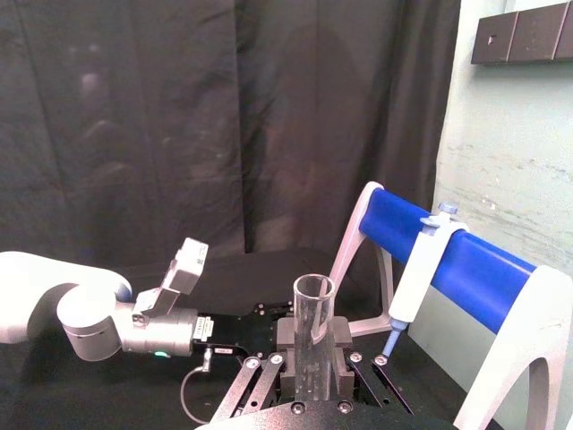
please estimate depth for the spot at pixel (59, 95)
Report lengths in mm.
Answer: ~659 mm
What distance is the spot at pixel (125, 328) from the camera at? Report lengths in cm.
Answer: ~40.0 cm
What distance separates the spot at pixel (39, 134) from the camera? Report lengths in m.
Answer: ~0.678 m
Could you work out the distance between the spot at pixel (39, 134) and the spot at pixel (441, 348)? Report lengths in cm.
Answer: ~108.1 cm
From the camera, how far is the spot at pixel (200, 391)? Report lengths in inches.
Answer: ~19.2 in
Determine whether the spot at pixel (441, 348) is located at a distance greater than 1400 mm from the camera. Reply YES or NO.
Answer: NO
